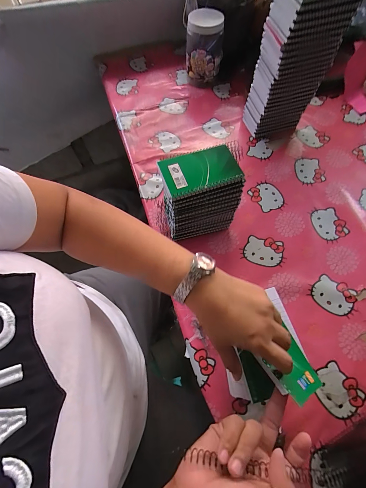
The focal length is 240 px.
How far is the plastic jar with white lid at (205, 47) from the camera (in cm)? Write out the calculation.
Endpoints: (206, 7), (203, 85)
Real size ≈ 22.7 cm
Size in the image = √((206 - 203)² + (85 - 7)²) = 78 px
Depth = focal length × real size / size in the image = 240 × 22.7 / 78 = 69.8 cm
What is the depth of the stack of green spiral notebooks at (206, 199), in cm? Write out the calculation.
Endpoints: (164, 201), (244, 181)
Real size ≈ 16.7 cm
Size in the image = √((244 - 164)² + (201 - 181)²) = 82 px
Depth = focal length × real size / size in the image = 240 × 16.7 / 82 = 48.9 cm
